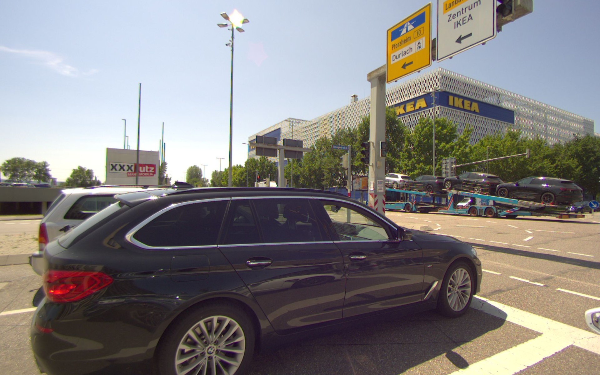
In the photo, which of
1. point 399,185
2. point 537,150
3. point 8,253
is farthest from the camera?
point 537,150

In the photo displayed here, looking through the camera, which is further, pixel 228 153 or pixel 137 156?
pixel 137 156

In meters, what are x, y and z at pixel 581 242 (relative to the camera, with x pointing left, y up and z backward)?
(-8.28, -1.51, -9.11)

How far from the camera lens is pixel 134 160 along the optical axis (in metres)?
33.3

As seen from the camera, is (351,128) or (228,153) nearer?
(228,153)

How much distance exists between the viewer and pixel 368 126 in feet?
38.0

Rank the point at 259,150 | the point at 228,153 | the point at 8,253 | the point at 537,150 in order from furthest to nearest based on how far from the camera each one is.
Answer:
the point at 537,150 → the point at 259,150 → the point at 228,153 → the point at 8,253

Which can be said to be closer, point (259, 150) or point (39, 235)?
point (39, 235)

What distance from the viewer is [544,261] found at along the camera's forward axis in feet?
21.7

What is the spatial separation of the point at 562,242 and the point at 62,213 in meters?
12.0

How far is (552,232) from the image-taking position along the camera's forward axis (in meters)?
11.8

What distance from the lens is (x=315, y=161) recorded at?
79824mm

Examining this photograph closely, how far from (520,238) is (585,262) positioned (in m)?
3.56

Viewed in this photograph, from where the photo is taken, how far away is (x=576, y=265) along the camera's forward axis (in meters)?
6.23

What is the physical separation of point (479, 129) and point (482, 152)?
27.2 m

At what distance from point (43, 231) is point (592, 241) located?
1351 centimetres

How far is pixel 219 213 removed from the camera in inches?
97.9

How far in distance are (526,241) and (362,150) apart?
225 inches

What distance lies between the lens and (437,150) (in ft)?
165

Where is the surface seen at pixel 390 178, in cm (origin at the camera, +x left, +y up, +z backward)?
(-963, 115, -3350)

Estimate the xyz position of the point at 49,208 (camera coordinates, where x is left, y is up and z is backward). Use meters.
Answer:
(3.44, -0.25, -4.19)

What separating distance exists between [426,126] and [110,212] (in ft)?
193

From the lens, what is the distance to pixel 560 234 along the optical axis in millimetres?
11058
